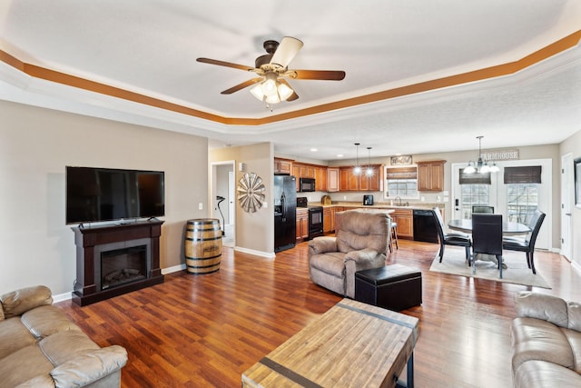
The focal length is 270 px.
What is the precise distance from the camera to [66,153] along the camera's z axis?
11.6 ft

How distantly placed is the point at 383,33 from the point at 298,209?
526cm

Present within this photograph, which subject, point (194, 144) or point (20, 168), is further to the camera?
point (194, 144)

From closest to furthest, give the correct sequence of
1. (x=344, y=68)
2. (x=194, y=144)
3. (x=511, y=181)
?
(x=344, y=68), (x=194, y=144), (x=511, y=181)

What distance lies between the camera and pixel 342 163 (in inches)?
363

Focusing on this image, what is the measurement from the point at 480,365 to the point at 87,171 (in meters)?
4.68

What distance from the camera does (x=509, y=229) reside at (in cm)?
459

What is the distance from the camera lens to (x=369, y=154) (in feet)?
25.8

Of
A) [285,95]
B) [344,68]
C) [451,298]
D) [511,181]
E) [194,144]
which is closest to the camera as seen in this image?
[285,95]

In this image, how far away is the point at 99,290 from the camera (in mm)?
3518

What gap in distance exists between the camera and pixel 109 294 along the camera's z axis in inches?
141

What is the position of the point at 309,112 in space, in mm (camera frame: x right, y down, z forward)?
(290, -1273, 4184)

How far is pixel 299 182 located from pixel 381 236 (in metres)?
4.24

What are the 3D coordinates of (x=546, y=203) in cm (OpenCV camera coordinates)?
(578, 21, 607)

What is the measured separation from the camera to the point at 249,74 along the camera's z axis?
10.2 ft

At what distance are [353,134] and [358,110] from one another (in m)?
1.26

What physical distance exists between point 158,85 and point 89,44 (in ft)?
3.18

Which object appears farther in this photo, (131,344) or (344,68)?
(344,68)

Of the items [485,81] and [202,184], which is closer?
[485,81]

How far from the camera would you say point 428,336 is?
261 centimetres

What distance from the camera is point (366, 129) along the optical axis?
4.59m

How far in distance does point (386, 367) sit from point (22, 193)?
425 cm

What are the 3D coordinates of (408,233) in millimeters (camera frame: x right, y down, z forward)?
(3250, 1104, 7422)
